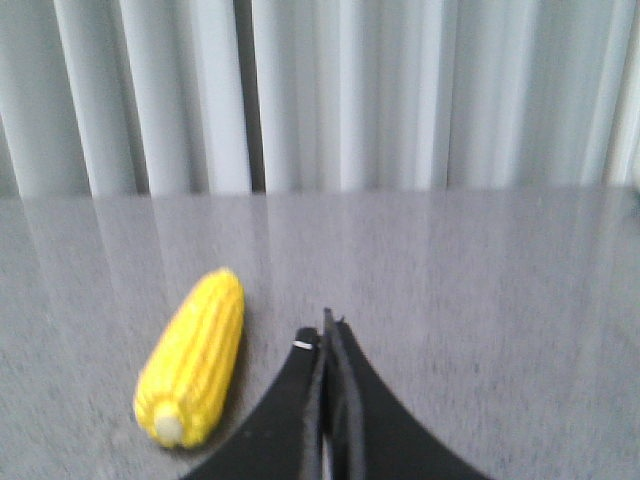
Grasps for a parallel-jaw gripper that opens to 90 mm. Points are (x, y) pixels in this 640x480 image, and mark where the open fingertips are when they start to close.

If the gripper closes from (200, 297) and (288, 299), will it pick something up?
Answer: No

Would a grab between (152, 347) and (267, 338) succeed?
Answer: Yes

